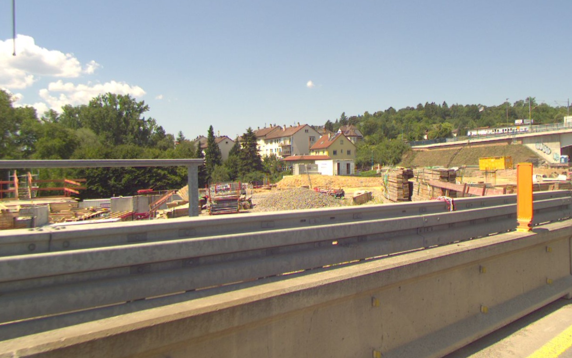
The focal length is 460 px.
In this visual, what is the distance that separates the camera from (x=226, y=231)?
2435 centimetres

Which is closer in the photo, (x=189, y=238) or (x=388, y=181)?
(x=189, y=238)

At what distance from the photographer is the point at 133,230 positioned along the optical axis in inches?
1094

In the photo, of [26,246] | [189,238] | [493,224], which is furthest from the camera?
[189,238]

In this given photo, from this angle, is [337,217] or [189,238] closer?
[189,238]

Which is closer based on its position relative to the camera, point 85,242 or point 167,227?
point 85,242

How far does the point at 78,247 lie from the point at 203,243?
6.79m

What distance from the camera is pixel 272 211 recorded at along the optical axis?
25944mm

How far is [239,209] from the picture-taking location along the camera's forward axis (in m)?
25.7

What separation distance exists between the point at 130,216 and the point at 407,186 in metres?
20.3

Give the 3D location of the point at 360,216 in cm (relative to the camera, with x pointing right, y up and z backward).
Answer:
(386, -188, -2419)

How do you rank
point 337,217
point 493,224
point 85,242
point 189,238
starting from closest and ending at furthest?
point 493,224, point 85,242, point 189,238, point 337,217

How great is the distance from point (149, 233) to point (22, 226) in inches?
303

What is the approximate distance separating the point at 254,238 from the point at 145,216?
14470 millimetres

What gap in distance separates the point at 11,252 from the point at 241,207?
43.8ft

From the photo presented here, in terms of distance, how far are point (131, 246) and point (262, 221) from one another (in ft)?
22.0

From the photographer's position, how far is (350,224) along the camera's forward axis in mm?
22422

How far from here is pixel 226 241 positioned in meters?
23.8

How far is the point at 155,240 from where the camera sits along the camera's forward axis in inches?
910

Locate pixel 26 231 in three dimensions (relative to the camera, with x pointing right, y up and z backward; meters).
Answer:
(-9.19, -1.77, -16.57)

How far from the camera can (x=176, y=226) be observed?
24087 mm

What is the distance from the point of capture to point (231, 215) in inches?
997

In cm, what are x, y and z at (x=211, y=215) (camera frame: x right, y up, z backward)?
(-406, -191, -2523)
